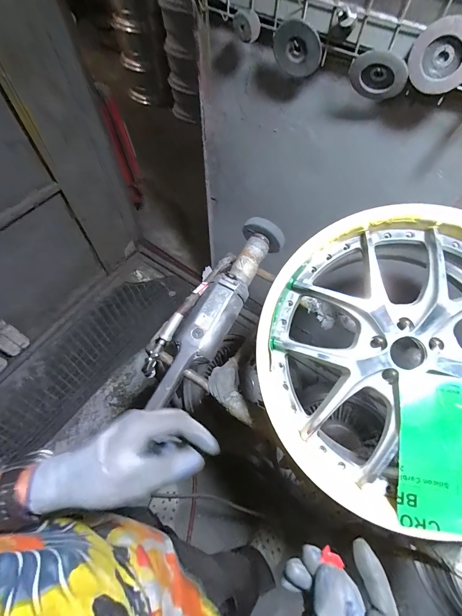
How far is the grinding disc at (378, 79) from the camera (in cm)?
54.8
